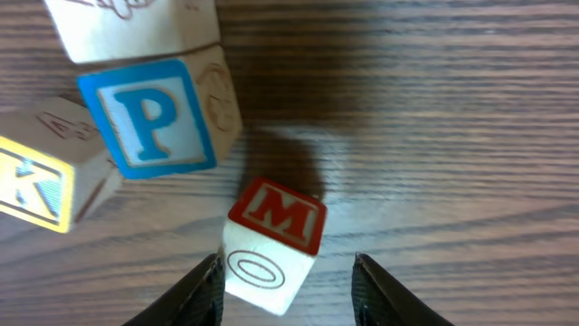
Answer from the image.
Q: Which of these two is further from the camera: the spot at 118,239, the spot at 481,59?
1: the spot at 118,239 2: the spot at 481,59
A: 1: the spot at 118,239
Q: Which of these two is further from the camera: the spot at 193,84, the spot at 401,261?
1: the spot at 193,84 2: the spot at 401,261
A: 2: the spot at 401,261
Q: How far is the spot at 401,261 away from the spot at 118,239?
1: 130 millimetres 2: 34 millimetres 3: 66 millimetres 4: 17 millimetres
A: 1: 130 millimetres
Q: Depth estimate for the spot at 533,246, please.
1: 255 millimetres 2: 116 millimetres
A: 2: 116 millimetres
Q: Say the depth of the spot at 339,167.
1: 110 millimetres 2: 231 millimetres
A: 1: 110 millimetres
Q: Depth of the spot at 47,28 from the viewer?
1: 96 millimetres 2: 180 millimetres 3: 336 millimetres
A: 1: 96 millimetres
